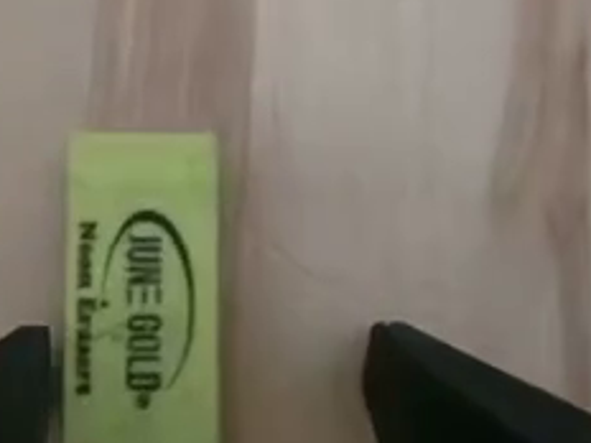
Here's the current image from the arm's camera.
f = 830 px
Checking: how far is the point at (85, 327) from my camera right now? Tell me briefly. Looks like 100mm.
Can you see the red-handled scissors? No.
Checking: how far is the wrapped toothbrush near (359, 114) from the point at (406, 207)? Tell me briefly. This photo doesn't show any wrapped toothbrush.
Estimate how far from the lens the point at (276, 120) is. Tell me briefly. 116mm, roughly.
